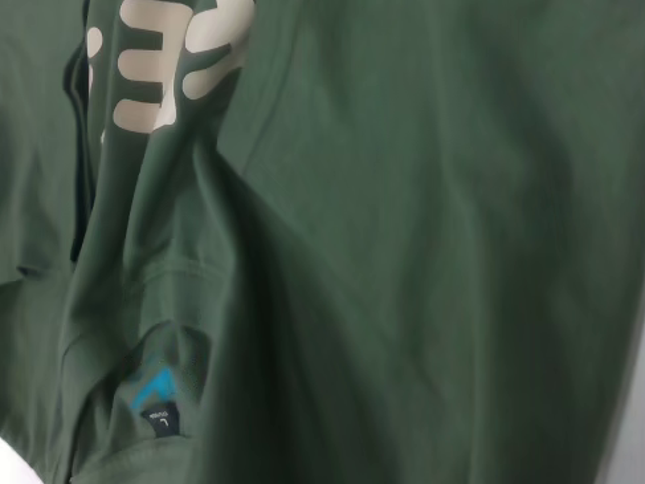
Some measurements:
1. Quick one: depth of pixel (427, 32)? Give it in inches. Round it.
Roughly 9 inches.
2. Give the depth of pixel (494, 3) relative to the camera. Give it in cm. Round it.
Roughly 21 centimetres.
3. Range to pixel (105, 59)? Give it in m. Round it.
Roughly 0.35 metres.
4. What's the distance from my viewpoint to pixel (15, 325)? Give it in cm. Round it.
Roughly 42 centimetres.
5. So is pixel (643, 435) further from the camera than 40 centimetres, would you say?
Nope.
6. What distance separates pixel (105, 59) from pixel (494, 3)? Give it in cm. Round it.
Roughly 19 centimetres.
